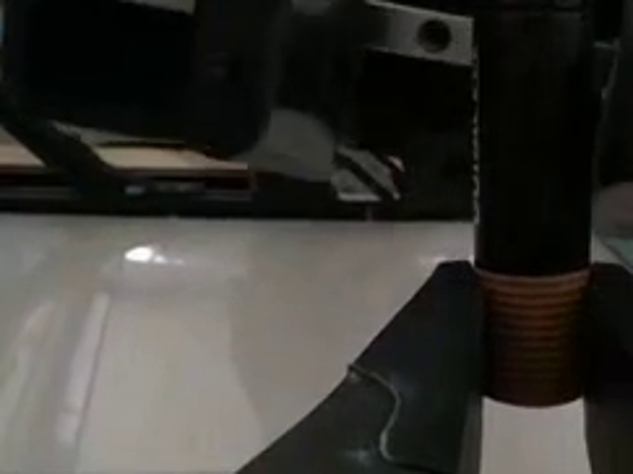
Q1. What distance separates the spot at (x=438, y=371) from the camera? [millimetres]
A1. 74 millimeters

Q2. What distance separates the spot at (x=517, y=123) from the camera? [millimetres]
A2. 91 millimeters

Q3. What distance separates the spot at (x=491, y=29) from the camera? [millimetres]
A3. 91 millimeters

Q4. What distance separates the spot at (x=438, y=251) from the camera? [millimetres]
A4. 617 millimeters

Q5. What distance separates the spot at (x=532, y=160) from the camera? [millimetres]
A5. 91 millimeters

Q6. What distance separates the spot at (x=222, y=194) from the camera? [millimetres]
A6. 658 millimeters

Q7. Work out how far the spot at (x=157, y=441) is from the camera's viewpoint. [millimetres]
A7. 406 millimeters

Q8. how far apart the spot at (x=532, y=160) and the spot at (x=517, y=123)
[millimetres]
A8. 4 millimeters

